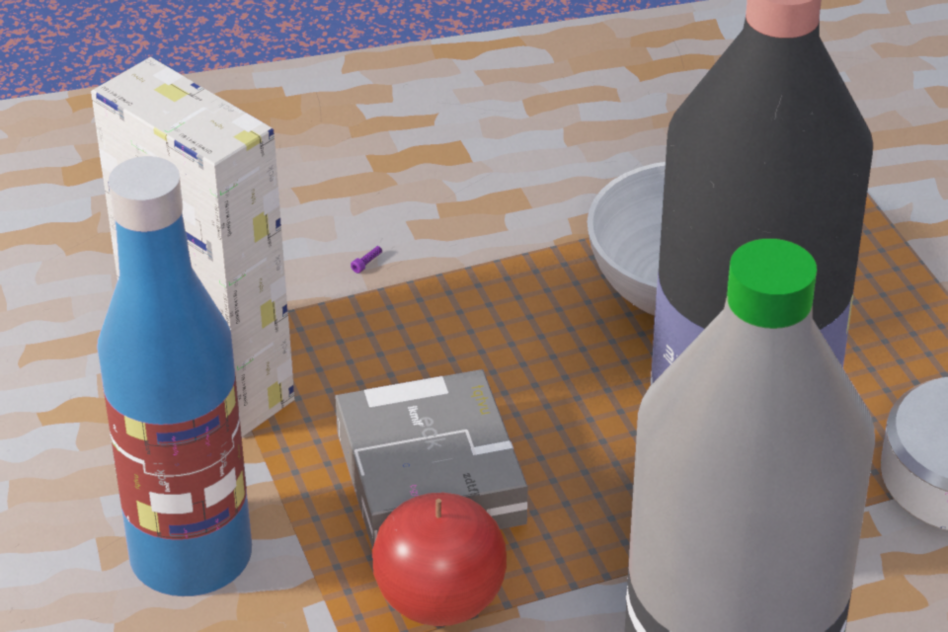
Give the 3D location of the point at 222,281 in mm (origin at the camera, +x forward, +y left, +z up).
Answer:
(1113, 121, 16)

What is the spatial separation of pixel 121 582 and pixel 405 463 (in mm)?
148

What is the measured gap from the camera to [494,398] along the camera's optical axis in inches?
45.81

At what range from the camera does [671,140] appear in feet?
3.224

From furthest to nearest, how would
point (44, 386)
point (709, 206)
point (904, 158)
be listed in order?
1. point (904, 158)
2. point (44, 386)
3. point (709, 206)

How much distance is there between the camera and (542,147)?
136.6cm

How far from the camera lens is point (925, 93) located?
4.610 ft

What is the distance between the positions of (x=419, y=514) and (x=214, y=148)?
195 millimetres

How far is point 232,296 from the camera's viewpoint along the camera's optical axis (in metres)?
1.121

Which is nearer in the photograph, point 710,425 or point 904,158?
point 710,425

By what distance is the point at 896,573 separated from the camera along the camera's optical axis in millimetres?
1112

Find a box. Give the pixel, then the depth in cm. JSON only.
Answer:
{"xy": [430, 447], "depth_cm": 113.6}

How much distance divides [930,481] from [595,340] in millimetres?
210

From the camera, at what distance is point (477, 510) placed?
1.071m

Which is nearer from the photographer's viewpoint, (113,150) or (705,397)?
(705,397)

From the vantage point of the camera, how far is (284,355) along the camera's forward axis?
117.7 cm

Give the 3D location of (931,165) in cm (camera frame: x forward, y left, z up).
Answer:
(135.2, -26.9, 8.8)

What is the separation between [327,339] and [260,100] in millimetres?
224
